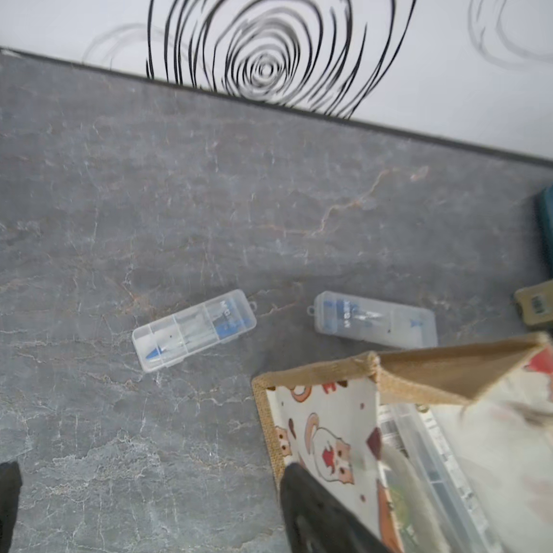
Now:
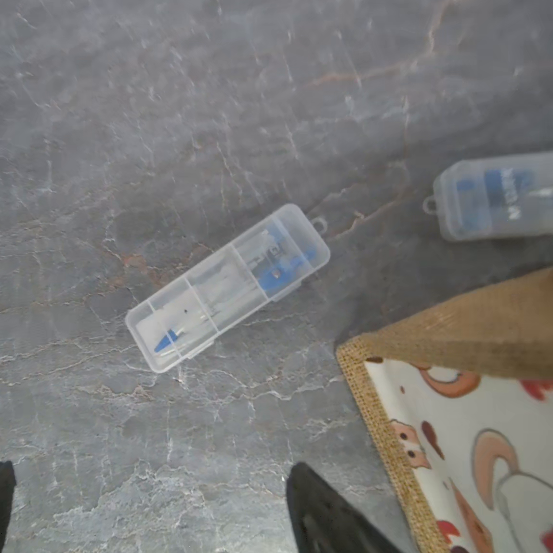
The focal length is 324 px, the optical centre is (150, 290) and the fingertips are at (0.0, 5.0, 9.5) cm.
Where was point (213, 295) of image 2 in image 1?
[188, 331]
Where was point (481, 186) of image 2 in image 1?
[335, 306]
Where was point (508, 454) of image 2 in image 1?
[316, 421]
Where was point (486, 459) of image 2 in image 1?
[309, 428]
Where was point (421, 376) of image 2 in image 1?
[290, 393]
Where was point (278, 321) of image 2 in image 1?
[221, 356]
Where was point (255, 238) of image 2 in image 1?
[217, 304]
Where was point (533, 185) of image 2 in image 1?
[357, 312]
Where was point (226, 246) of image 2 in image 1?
[199, 304]
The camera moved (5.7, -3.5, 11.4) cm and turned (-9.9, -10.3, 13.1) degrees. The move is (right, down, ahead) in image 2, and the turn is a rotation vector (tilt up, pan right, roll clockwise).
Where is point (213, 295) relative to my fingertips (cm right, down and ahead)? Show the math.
Same point in image 1: (188, 331)
Lens distortion: small
Corrected for the turn = (188, 331) rotated by (9.9, 10.3, -13.1) degrees = (251, 259)
Shift in x = 251 - 213 = 38 px
Pixels from centre = 251 - 150 = 101 px
Depth = (focal length × move right - pixels from centre × move ahead) / shift = (324 × 5.7 - 101 × 11.4) / 38 = (1846.8 - 1151.4) / 38 = 695.4 / 38 = 18.3 cm
Right of the camera = (x - centre x) × depth / focal length = (213 - 150) × 18.3 / 324 = 3.6 cm
Down from the camera = (y - centre y) × depth / focal length = (295 - 290) × 18.3 / 324 = 0.3 cm
From the fingertips = (right, down, depth) - fingertips = (3.6, 0.3, 18.3) - (0.0, 5.0, 9.5) = (3.6, -4.7, 8.8) cm
Would closing now pinch that exact spot? no
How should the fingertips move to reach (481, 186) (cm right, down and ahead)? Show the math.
Same point in image 1: (335, 306)
Lens distortion: small
Corrected for the turn = (335, 306) rotated by (9.9, 10.3, -13.1) degrees = (418, 192)
Shift in x = 418 - 481 = -63 px
Pixels from centre = 418 - 150 = 268 px
Depth = (focal length × move right - pixels from centre × move ahead) / shift = (324 × 5.7 - 268 × 11.4) / (-63) = (1846.8 - 3055.2) / (-63) = -1208.4 / (-63) = 19.2 cm
Right of the camera ≈ 19.7 cm
Down from the camera ≈ -5.8 cm
From the fingertips = (right, down, depth) - fingertips = (19.7, -5.8, 19.2) - (0.0, 5.0, 9.5) = (19.7, -10.8, 9.7) cm
Would closing now pinch that exact spot? no
